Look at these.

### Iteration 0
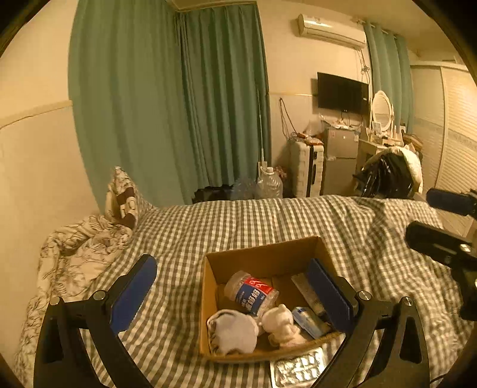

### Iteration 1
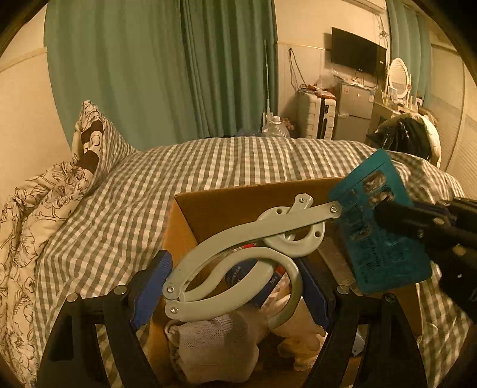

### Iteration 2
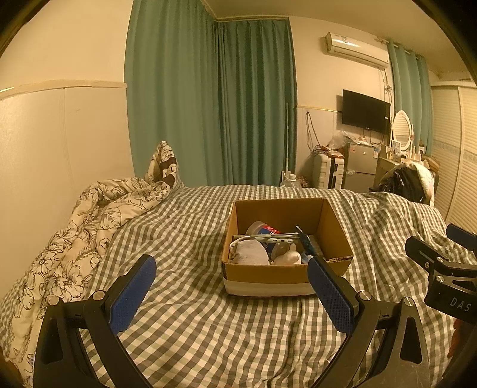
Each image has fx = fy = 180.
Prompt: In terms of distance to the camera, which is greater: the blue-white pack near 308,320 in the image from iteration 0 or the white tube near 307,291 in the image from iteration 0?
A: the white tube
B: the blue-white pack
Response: A

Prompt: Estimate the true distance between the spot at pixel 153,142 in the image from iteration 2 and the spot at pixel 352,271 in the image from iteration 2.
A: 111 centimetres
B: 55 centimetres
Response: A

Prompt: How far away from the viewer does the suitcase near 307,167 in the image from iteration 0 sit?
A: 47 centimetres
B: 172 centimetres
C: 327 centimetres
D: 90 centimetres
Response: B

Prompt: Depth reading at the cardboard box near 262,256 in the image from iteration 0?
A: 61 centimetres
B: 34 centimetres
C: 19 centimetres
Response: B

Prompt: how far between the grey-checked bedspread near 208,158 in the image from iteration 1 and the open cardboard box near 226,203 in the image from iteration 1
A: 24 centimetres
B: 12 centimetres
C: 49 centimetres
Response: A

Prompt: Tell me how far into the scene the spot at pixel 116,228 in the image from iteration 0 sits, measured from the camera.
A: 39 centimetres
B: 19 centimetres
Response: A

